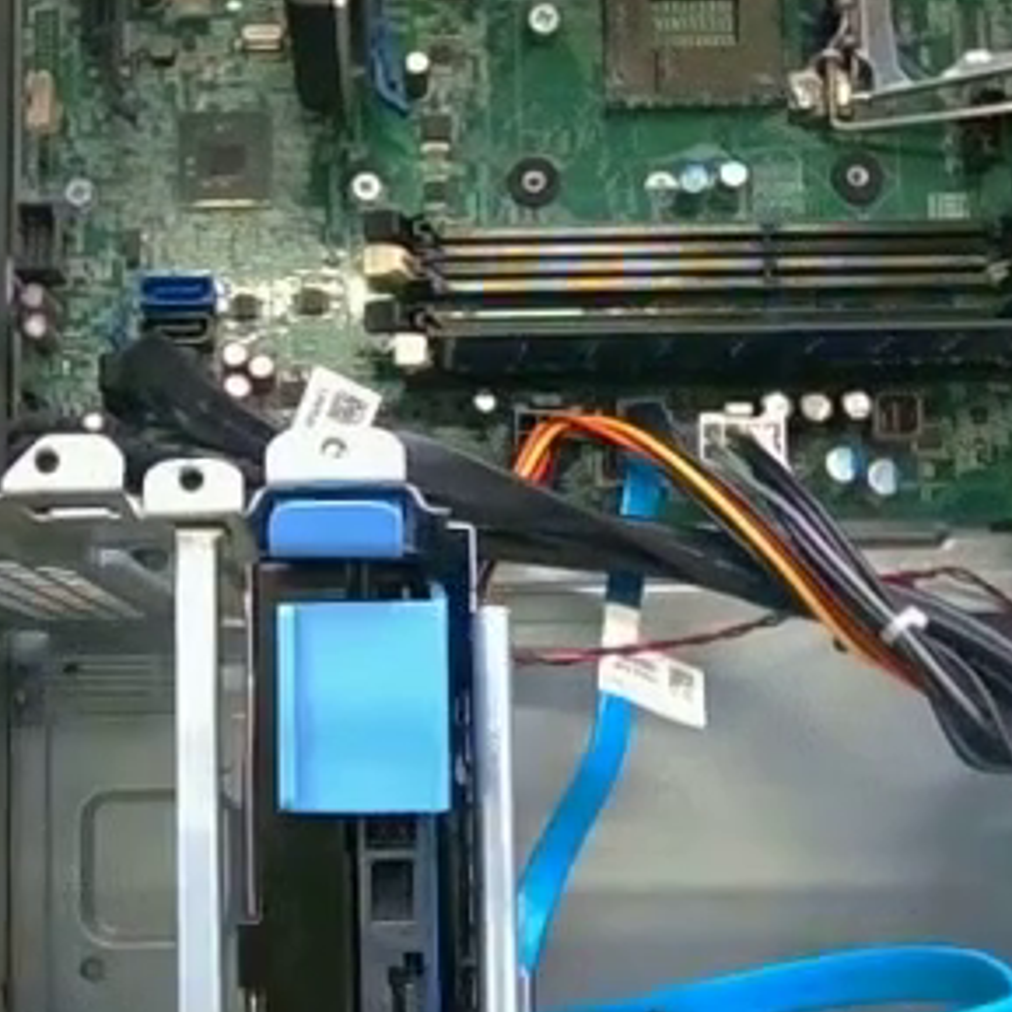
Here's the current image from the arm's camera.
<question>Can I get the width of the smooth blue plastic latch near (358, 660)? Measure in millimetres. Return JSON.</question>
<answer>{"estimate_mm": 21}</answer>
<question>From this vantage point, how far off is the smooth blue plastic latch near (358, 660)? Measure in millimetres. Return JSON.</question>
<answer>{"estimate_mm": 173}</answer>
